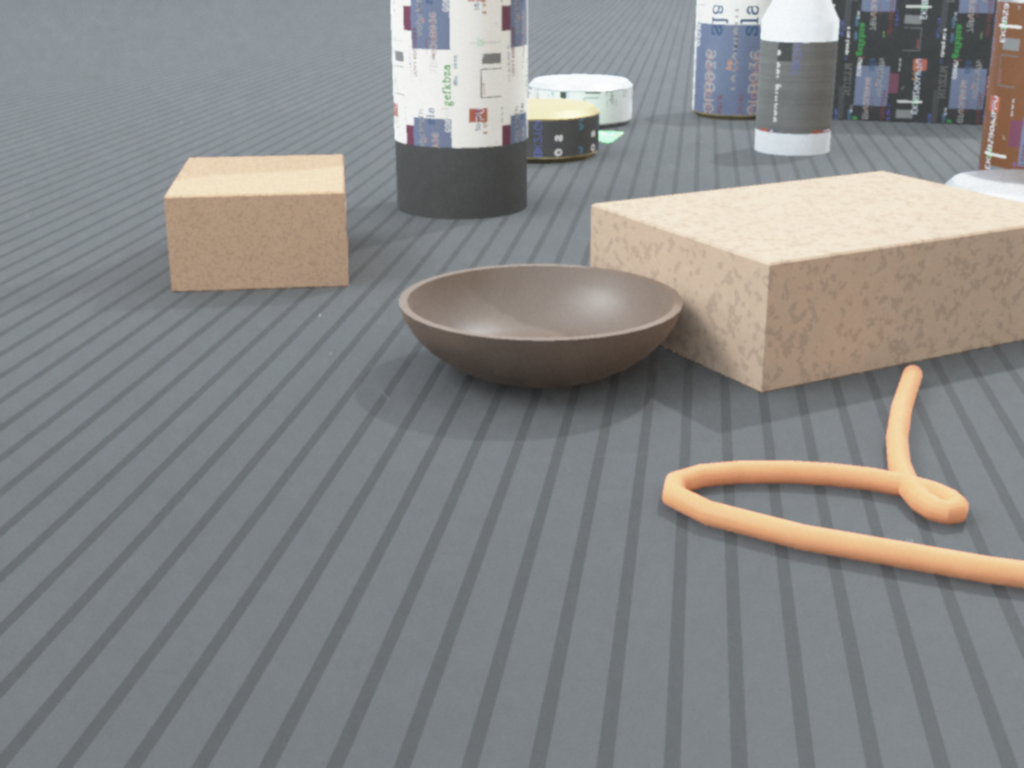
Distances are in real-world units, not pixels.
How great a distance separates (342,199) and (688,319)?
179mm

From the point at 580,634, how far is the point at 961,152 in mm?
748

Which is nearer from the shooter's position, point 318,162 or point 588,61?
point 318,162

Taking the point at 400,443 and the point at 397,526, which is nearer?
the point at 397,526

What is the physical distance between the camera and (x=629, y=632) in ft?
1.013

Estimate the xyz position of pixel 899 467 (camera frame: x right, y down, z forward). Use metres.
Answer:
(0.113, 0.024, 0.386)

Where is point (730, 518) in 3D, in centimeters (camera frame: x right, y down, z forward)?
(5.9, 3.6, 35.6)

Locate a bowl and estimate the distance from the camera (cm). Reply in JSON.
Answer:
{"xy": [540, 315], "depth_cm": 52.5}

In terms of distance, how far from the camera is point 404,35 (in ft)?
2.361

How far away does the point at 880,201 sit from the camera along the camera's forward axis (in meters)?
0.548

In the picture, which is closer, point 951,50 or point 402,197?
point 402,197

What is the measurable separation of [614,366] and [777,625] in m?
0.158

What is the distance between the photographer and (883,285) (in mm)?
478

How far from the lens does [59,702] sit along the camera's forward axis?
28.2 cm

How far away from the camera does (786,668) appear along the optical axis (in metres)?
0.294

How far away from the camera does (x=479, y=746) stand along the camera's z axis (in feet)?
0.873

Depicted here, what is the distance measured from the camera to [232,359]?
0.503 metres

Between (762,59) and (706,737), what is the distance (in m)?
0.748
